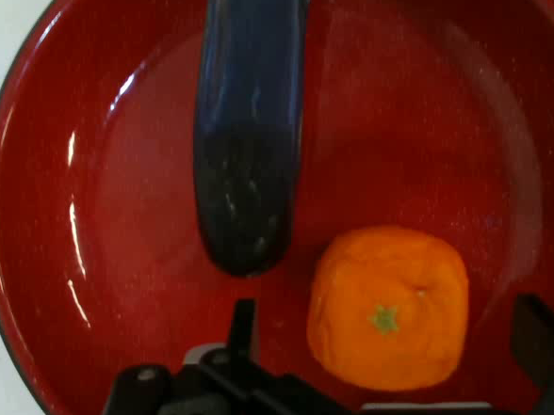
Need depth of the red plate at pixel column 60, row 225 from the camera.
Approximately 25.1 cm
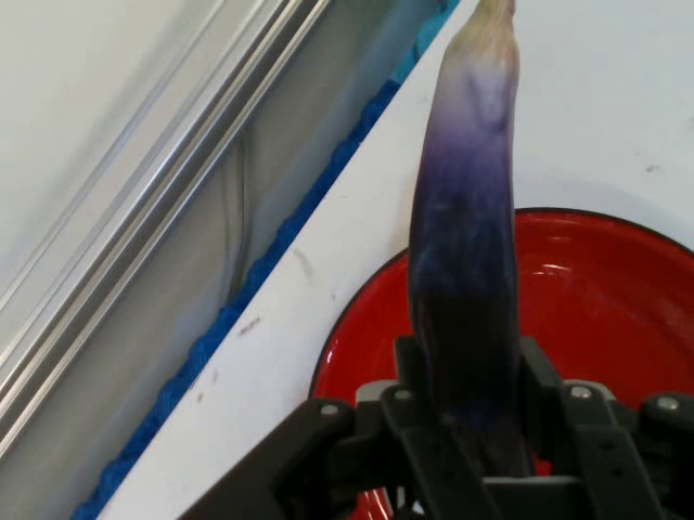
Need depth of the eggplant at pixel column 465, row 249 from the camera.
Approximately 15.1 cm
